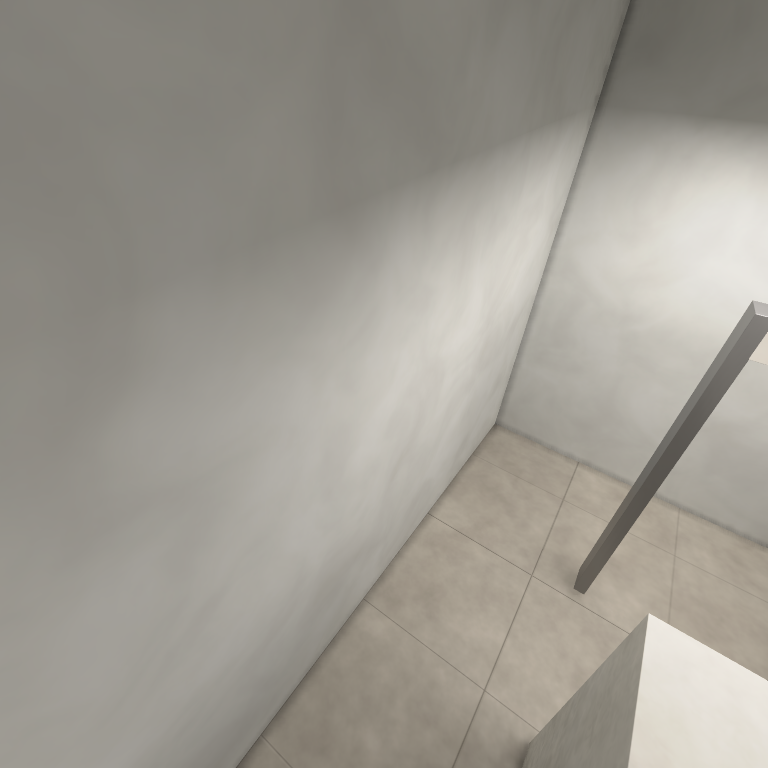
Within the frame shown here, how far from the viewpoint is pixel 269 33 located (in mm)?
504

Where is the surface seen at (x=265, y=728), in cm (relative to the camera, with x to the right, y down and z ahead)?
(-42.2, 122.8, 146.9)

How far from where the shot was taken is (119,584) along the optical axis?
648 mm

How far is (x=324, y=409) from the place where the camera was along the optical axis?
0.954 metres

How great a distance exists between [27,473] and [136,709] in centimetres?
63.9

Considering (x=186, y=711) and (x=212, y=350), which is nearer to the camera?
(x=212, y=350)

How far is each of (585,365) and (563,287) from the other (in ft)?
1.598

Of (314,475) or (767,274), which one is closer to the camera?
(314,475)

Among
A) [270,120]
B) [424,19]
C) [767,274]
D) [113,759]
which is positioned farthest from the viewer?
[767,274]

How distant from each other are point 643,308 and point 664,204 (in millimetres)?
501

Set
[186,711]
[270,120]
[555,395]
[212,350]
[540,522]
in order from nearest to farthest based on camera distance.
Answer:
[270,120]
[212,350]
[186,711]
[540,522]
[555,395]

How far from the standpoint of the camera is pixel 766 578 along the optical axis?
2.153 meters

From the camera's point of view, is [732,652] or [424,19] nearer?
[424,19]

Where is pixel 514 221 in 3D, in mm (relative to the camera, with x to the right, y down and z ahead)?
(497, -619, 1569)

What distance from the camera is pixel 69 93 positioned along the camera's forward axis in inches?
14.69

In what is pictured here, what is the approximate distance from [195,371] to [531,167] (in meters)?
1.421

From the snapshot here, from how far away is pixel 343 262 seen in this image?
0.799m

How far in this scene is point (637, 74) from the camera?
1.779 meters

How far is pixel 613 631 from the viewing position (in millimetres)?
1859

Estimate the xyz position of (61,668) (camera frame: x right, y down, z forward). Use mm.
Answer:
(-484, 427, 618)

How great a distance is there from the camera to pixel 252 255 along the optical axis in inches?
24.12

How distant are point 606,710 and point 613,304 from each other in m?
1.884

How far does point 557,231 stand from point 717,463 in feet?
5.086
